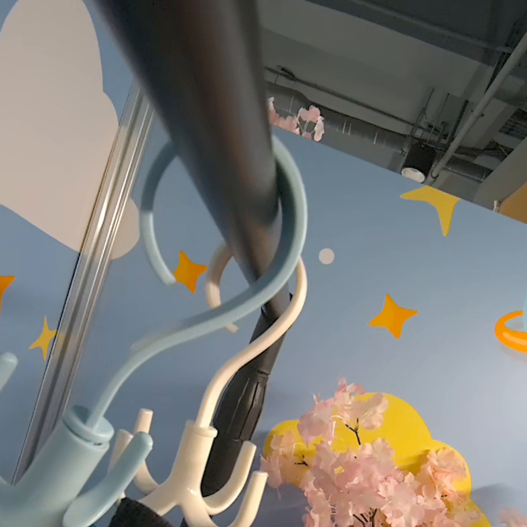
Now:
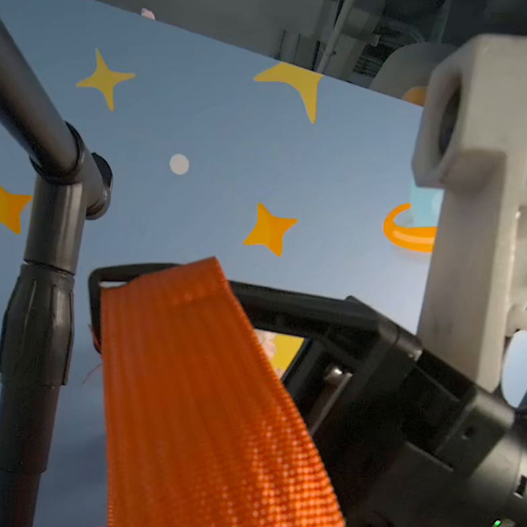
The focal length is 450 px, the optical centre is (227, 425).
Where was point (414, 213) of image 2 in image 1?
[525, 320]
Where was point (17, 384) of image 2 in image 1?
[224, 437]
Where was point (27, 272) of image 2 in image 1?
[243, 372]
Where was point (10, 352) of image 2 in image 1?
[224, 418]
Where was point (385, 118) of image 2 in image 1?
[510, 239]
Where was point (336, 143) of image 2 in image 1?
[463, 254]
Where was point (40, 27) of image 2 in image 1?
hidden
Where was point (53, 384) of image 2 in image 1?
[243, 440]
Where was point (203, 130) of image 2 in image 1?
[349, 231]
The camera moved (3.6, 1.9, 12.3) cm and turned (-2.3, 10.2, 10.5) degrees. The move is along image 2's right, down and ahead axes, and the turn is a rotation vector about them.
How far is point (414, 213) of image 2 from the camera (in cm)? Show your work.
Match in image 1: (525, 320)
Lens distortion: small, but non-square pixels can throw off triangulation
Depth ≈ 54.8 cm
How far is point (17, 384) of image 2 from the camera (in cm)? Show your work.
Match in image 1: (224, 437)
Lens distortion: small
With the camera's turn undone = (224, 437) rotated by (2.3, -10.2, -10.5) degrees = (144, 427)
Shift in x = 144 - 17 = 127 px
Pixels from centre = 144 - 227 = -83 px
Depth = (focal length * move right - pixels from centre * move ahead) / shift = (450 * 3.6 - (-83) * 12.3) / 127 = (1620 - (-1020.9)) / 127 = 2640.9 / 127 = 20.8 cm
